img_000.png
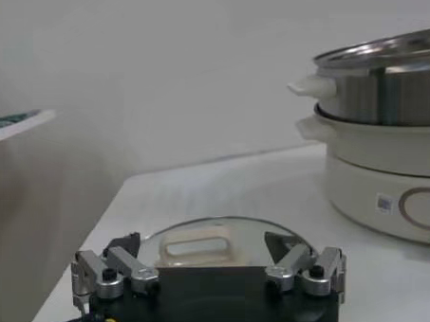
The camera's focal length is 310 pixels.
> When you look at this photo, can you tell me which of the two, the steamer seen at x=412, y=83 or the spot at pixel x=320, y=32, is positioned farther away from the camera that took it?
The spot at pixel x=320, y=32
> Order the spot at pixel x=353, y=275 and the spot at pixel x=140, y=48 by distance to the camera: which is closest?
The spot at pixel x=353, y=275
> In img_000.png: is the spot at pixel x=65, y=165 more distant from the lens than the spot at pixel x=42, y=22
Yes
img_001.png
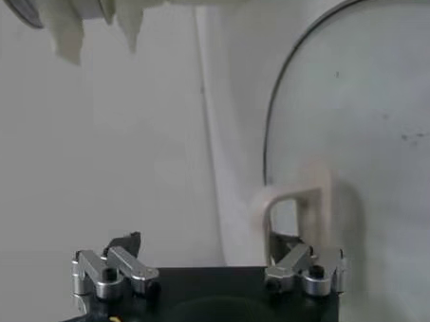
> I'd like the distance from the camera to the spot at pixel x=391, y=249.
About 18.2 centimetres
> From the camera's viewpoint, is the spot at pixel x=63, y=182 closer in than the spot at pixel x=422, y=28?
No
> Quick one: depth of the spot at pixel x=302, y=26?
About 23.7 centimetres
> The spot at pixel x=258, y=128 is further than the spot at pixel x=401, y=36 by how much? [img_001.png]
About 20.2 centimetres
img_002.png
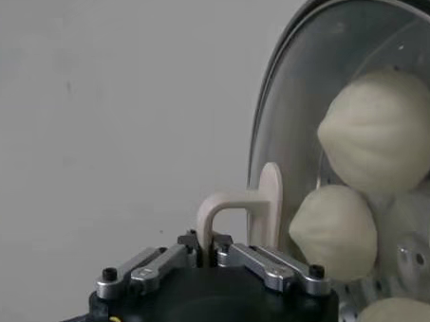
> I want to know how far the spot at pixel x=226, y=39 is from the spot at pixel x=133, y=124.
About 19.0 centimetres
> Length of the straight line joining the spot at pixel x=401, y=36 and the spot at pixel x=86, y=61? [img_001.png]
About 52.3 centimetres
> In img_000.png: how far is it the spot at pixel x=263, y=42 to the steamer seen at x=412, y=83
About 43.0 centimetres
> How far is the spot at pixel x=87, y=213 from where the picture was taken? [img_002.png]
About 47.3 centimetres
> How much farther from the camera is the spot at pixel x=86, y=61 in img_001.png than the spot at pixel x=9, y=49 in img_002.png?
11.7 centimetres
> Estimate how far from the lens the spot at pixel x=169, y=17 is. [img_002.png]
About 45.8 centimetres
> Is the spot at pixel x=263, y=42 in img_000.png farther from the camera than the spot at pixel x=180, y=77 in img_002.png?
Yes
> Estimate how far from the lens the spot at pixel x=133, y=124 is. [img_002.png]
About 46.7 centimetres
